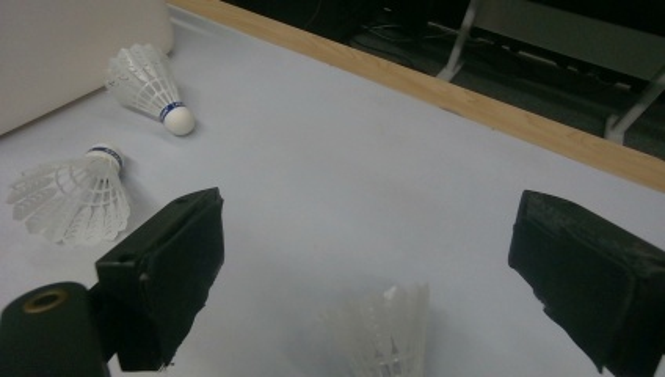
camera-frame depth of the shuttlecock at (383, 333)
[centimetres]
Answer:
The shuttlecock at (383, 333) sits about 16.6 centimetres away.
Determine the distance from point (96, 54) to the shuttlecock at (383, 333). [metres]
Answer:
About 0.344 metres.
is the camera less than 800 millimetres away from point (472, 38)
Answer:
no
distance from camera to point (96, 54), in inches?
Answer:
Roughly 12.3 inches.
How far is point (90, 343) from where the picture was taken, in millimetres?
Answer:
It's 50 millimetres away.
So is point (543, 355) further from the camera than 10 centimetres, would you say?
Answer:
yes
